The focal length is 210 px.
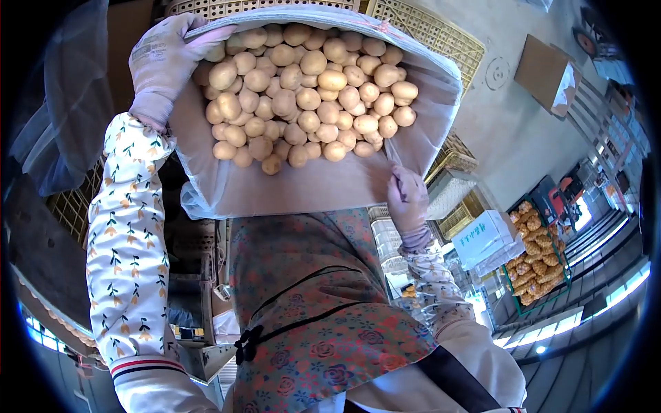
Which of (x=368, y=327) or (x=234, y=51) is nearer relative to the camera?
(x=368, y=327)

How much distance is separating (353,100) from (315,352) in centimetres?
40.2

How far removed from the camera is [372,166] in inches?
19.65

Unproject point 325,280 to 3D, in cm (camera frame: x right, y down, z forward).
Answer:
(-1.0, 12.2, 33.9)

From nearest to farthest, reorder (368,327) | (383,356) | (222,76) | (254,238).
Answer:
(383,356)
(368,327)
(222,76)
(254,238)

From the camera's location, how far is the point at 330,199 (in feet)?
1.388

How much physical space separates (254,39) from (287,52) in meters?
0.076

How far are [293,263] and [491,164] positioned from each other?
2.484 meters

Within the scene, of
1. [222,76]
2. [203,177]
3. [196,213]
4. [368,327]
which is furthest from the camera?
[196,213]

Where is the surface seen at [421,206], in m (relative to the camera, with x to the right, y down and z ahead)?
(0.159, 0.000, 0.354)

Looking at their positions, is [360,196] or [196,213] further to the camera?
[360,196]

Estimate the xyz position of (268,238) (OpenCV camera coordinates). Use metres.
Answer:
(-0.139, 0.070, 0.455)

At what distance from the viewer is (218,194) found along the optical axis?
356 mm

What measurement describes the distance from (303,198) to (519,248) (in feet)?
6.645

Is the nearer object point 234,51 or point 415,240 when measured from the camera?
point 234,51

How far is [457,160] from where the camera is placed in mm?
1074

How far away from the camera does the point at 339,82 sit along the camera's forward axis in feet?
1.116

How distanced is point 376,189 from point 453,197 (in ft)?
3.356

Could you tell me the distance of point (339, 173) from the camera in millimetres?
477

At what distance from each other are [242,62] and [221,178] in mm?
224

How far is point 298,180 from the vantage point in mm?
446

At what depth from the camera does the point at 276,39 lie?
265 mm

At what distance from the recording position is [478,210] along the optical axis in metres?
1.626
